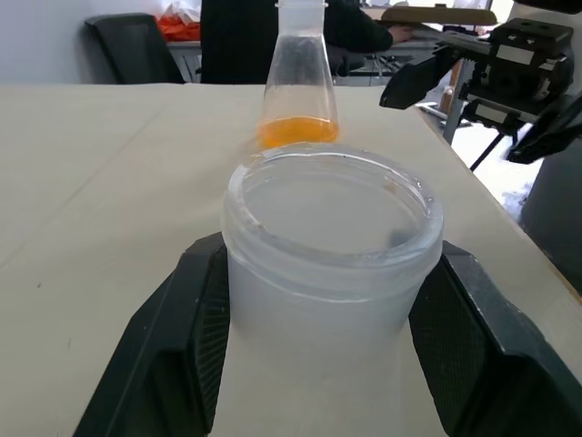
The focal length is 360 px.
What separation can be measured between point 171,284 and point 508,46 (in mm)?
224

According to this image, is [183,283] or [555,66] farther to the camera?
[555,66]

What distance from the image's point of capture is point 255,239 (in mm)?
68

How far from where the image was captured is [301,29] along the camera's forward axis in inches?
12.70

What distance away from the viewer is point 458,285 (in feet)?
0.223

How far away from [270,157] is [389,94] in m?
0.138

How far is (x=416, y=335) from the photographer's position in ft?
0.271

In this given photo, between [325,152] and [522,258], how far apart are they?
0.245m

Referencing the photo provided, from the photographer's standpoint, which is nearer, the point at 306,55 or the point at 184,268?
the point at 184,268

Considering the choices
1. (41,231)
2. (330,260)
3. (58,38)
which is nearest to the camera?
(330,260)

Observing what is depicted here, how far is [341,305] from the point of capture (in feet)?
0.222

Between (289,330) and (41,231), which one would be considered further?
(41,231)

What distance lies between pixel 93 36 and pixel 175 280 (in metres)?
1.168

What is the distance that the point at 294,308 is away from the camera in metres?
0.070

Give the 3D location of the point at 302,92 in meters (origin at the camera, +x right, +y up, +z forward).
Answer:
(0.012, 0.124, 0.346)

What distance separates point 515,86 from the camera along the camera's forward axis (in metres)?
0.207

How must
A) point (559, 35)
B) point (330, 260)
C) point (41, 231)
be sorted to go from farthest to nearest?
point (41, 231) → point (559, 35) → point (330, 260)

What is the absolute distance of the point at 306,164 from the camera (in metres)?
0.100

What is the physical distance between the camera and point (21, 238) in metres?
0.286

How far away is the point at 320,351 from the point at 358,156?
53mm

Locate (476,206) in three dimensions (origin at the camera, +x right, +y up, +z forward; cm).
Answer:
(17.5, 1.3, 33.4)

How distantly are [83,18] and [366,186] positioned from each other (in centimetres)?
114.5

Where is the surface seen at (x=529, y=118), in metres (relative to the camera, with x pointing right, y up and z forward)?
(0.140, 0.059, 0.207)
